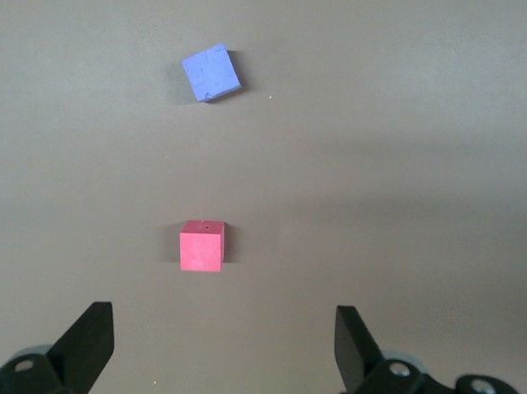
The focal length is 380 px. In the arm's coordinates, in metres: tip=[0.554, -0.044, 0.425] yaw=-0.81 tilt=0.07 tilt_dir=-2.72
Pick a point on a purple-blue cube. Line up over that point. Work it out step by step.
Purple-blue cube: at (209, 70)
Where the gripper would land: (248, 180)
Error right in the picture ≈ -0.045 m
Error up in the picture ≈ 0.159 m
Picture right, in the arm's axes = (cos(yaw), sin(yaw)) = (cos(-0.81), sin(-0.81)) = (0.689, -0.724)
Picture up, in the arm's axes = (-sin(yaw), cos(yaw)) = (0.724, 0.689)
Move = error right × picture right + error up × picture up = -0.045 × (0.689, -0.724) + 0.159 × (0.724, 0.689) = (0.084, 0.142) m
Target = tip + move = (0.554, -0.044) + (0.084, 0.142) = (0.638, 0.098) m
Length of the move = √(0.084² + 0.142²) = 0.165 m
Lined up before moving (within 0.02 m)? 0.165 ≥ 0.02, so no
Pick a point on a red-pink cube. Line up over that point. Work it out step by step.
Red-pink cube: at (201, 235)
Where the gripper would land: (248, 180)
Error right in the picture ≈ -0.069 m
Error up in the picture ≈ -0.071 m
Picture right, in the arm's axes = (cos(yaw), sin(yaw)) = (cos(-0.81), sin(-0.81)) = (0.689, -0.724)
Picture up, in the arm's axes = (-sin(yaw), cos(yaw)) = (0.724, 0.689)
Move = error right × picture right + error up × picture up = -0.069 × (0.689, -0.724) + (-0.071) × (0.724, 0.689) = (-0.099, 0.001) m
Target = tip + move = (0.554, -0.044) + (-0.099, 0.001) = (0.455, -0.043) m
Length of the move = √((-0.099)² + 0.001²) = 0.099 m
Lined up before moving (within 0.02 m)? 0.099 ≥ 0.02, so no
